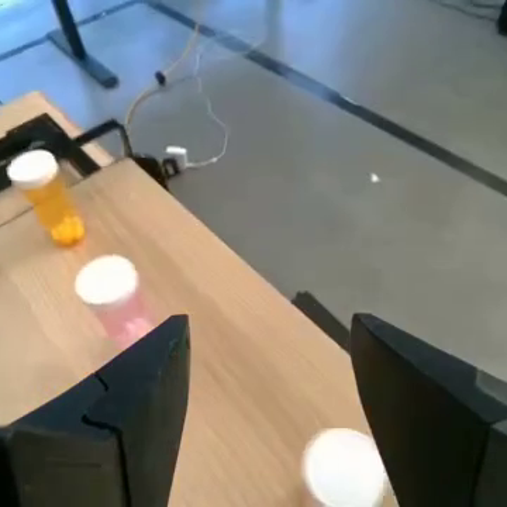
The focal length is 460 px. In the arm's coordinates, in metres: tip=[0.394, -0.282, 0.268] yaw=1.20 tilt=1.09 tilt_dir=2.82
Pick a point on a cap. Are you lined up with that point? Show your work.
Cap: pixel (107, 275)
Where the gripper would land, going straight down: (286, 478)
Error right in the image ≈ -0.073 m
Error up in the image ≈ 0.069 m
Image right, in the arm's axes = (cos(yaw), sin(yaw)) = (cos(1.20), sin(1.20)) = (0.362, 0.932)
Image up, in the arm's axes = (-sin(yaw), cos(yaw)) = (-0.932, 0.362)
Move = error right × image right + error up × image up = -0.073 × (0.362, 0.932) + 0.069 × (-0.932, 0.362) = (-0.091, -0.043) m
New position = tip + move = (0.394, -0.282) + (-0.091, -0.043) = (0.303, -0.325) m
Distance to move = √((-0.091)² + (-0.043)²) = 0.101 m
Lined up (within 0.02 m)? 0.101 ≥ 0.02, so no
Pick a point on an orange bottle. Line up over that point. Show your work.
Orange bottle: pixel (33, 171)
Where the gripper would land, going straight down: (286, 478)
Error right in the image ≈ -0.129 m
Error up in the image ≈ 0.143 m
Image right, in the arm's axes = (cos(yaw), sin(yaw)) = (cos(1.20), sin(1.20)) = (0.362, 0.932)
Image up, in the arm's axes = (-sin(yaw), cos(yaw)) = (-0.932, 0.362)
Move = error right × image right + error up × image up = -0.129 × (0.362, 0.932) + 0.143 × (-0.932, 0.362) = (-0.180, -0.068) m
New position = tip + move = (0.394, -0.282) + (-0.180, -0.068) = (0.214, -0.350) m
Distance to move = √((-0.180)² + (-0.068)²) = 0.192 m
Lined up before the move (within 0.02 m)? 0.192 ≥ 0.02, so no
